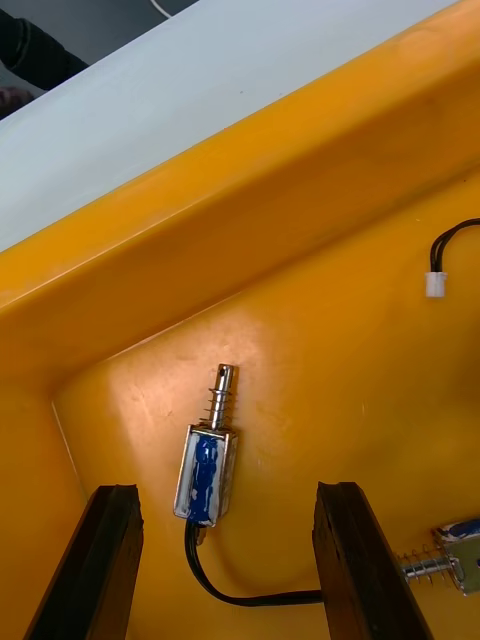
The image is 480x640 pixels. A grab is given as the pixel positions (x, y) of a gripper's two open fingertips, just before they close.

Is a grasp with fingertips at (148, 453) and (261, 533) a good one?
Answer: Yes

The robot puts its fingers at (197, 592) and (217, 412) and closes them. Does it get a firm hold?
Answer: No

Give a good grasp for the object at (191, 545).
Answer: [[159, 464], [263, 484]]

